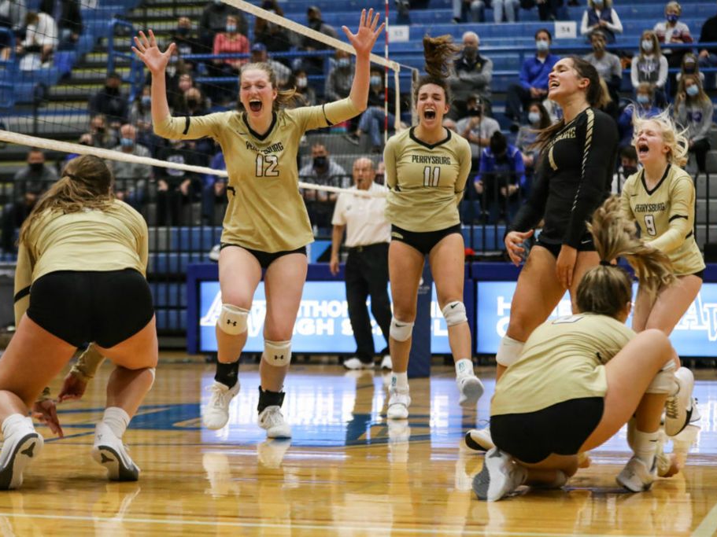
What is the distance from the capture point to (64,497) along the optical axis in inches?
155

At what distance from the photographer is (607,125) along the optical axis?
497 centimetres

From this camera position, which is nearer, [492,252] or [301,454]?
[301,454]

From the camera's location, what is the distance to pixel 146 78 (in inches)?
595

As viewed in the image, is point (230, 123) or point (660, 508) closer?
point (660, 508)

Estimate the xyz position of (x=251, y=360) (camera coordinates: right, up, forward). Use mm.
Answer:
(-1130, -972, 11535)

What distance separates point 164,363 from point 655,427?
7734 millimetres

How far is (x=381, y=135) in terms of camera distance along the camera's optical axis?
43.7 feet

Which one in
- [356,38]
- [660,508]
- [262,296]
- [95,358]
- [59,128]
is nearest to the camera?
[660,508]

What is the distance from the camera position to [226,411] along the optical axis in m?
5.41

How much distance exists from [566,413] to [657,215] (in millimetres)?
2200

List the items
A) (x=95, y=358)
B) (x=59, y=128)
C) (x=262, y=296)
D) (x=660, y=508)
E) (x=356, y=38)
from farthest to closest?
(x=59, y=128) > (x=262, y=296) > (x=356, y=38) > (x=95, y=358) > (x=660, y=508)

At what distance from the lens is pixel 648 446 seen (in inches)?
159

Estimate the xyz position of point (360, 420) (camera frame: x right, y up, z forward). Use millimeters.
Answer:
(14, -887, 6391)

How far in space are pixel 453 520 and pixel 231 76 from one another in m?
11.1

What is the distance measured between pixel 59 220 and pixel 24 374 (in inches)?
24.5

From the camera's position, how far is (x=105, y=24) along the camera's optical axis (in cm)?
1671

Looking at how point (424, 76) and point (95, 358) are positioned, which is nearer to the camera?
point (95, 358)

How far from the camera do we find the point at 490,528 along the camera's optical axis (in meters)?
3.38

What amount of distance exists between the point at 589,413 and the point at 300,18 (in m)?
13.9

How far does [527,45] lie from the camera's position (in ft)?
52.9

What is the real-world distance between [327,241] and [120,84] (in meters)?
3.89

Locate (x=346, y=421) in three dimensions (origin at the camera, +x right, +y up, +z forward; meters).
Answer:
(-0.07, -0.89, 6.36)
